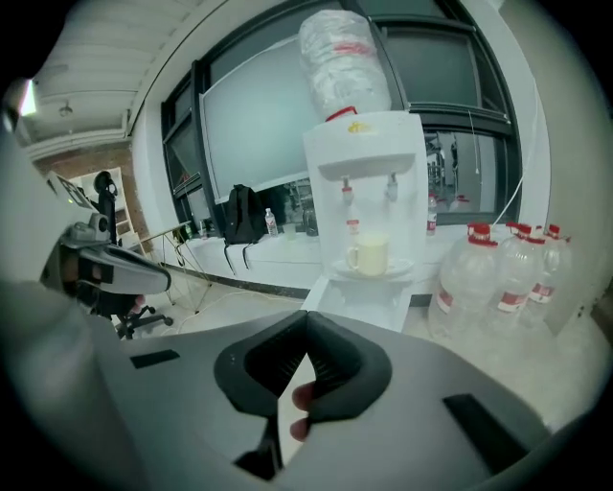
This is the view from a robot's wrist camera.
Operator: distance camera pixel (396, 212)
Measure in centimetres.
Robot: 35.0
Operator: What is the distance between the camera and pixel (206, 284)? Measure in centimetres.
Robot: 130.0
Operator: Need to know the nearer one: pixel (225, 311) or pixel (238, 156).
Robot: pixel (225, 311)
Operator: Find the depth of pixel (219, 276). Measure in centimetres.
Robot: 123.4
